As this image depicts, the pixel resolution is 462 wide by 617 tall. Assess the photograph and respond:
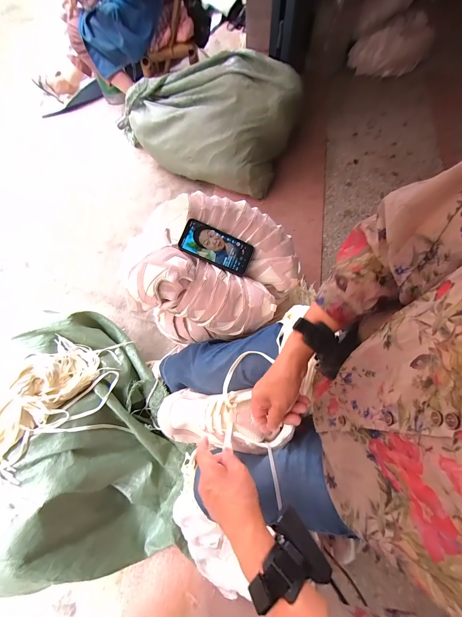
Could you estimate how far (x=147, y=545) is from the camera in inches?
27.72

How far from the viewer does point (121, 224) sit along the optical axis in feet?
3.650

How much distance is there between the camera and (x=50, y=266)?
1.082m

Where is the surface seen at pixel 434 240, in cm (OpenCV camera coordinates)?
(20.1, -6.7, 24.4)

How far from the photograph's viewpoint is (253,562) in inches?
9.49

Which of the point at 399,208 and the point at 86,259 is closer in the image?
the point at 399,208

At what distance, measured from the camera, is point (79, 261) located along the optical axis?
1.108m

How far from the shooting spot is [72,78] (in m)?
1.495

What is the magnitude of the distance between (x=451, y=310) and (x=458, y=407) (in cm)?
7.5

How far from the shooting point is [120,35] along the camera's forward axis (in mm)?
1128

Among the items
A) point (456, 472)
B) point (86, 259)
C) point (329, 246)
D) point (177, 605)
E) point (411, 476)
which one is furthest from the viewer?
point (86, 259)

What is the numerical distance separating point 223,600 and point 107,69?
209.3 cm

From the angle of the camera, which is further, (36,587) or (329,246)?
(329,246)

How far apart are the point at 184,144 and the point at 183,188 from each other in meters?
0.195

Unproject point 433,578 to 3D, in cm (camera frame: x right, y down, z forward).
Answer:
(15.4, 20.5, 18.7)

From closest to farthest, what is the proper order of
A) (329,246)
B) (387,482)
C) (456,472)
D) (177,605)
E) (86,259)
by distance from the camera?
(456,472), (387,482), (177,605), (329,246), (86,259)

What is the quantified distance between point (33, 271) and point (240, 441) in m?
1.201

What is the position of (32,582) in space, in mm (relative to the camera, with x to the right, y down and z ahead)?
(-427, 587, 529)

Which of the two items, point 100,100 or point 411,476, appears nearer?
point 411,476

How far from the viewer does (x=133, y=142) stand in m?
1.353

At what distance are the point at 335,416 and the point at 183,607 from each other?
0.775 meters

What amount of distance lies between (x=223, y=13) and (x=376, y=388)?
2684mm

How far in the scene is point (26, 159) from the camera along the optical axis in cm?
150.5
